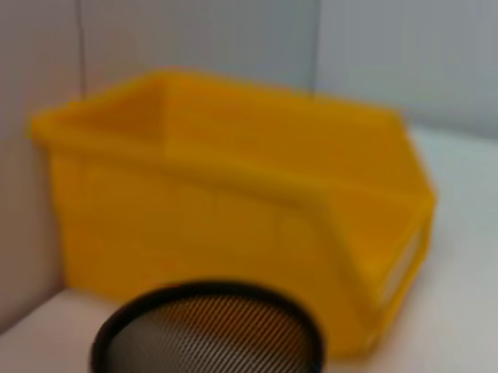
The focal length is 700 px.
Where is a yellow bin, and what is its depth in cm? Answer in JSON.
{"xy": [190, 177], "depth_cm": 38.2}
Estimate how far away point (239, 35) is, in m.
0.648
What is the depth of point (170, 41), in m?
0.542
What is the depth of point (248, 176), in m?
0.366
